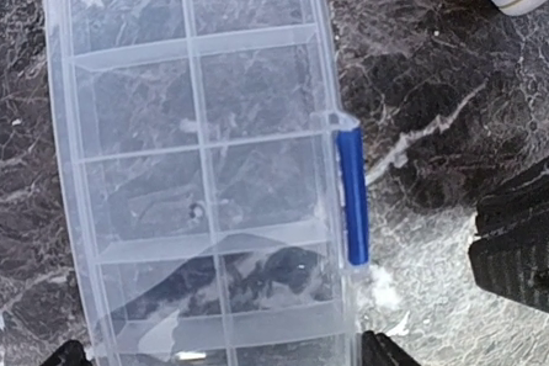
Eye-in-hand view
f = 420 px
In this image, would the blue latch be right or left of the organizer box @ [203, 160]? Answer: right
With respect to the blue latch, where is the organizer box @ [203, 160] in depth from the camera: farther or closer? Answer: farther
